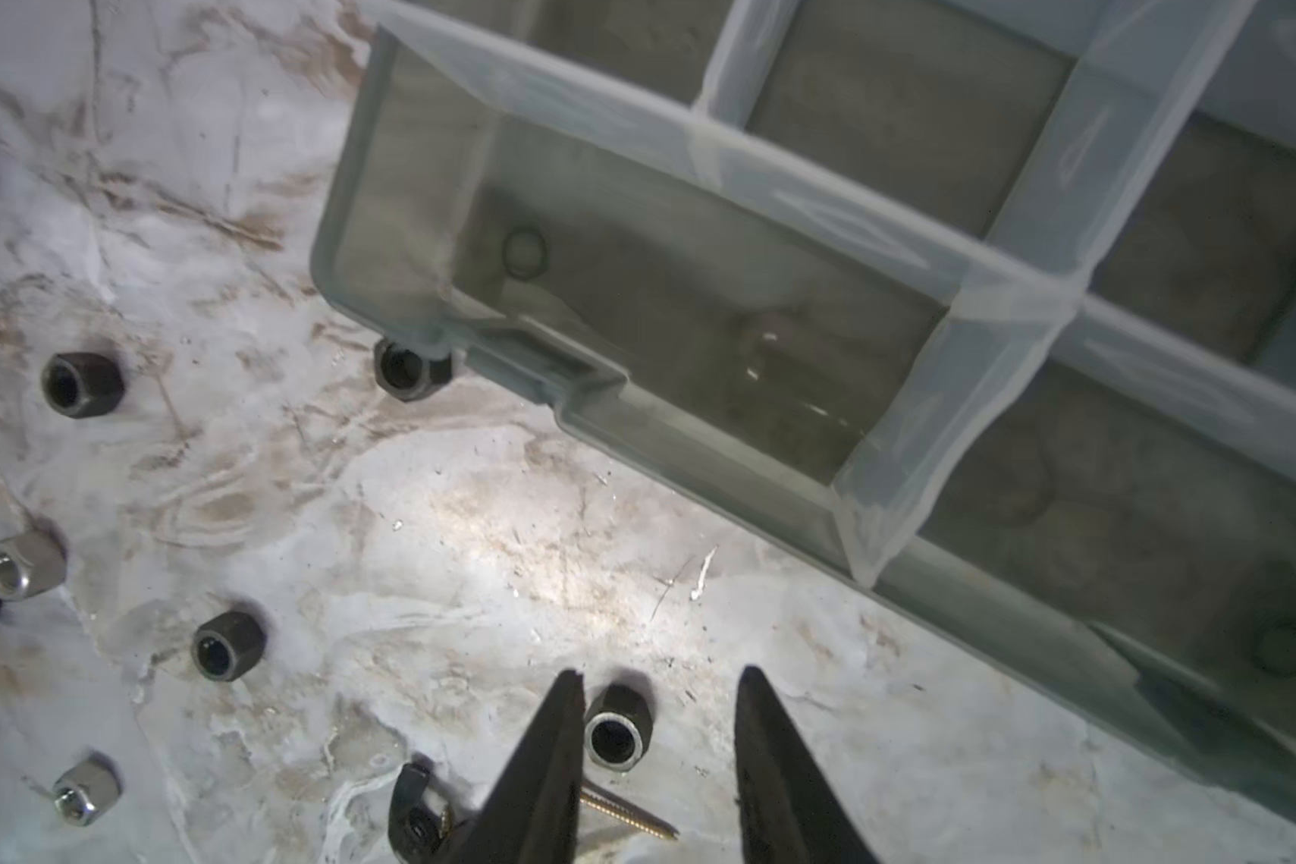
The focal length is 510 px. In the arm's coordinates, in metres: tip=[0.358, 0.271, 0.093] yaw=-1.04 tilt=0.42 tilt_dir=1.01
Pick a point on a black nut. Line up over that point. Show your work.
Black nut: at (612, 733)
Going straight down, the gripper lands at: (701, 547)
Offset right in the picture ≈ -0.030 m
Offset up in the picture ≈ -0.060 m
Picture right, in the arm's axes = (cos(yaw), sin(yaw)) = (cos(-1.04), sin(-1.04)) = (0.506, -0.862)
Picture up, in the arm's axes = (-sin(yaw), cos(yaw)) = (0.862, 0.506)
Move = offset right · picture right + offset up · picture up = -0.030 · (0.506, -0.862) + (-0.060) · (0.862, 0.506) = (-0.067, -0.005) m
Target = tip + move = (0.358, 0.271) + (-0.067, -0.005) = (0.291, 0.266) m
Length of the move = √((-0.067)² + (-0.005)²) = 0.067 m
Lined up already (within 0.02 m)? 0.067 ≥ 0.02, so no
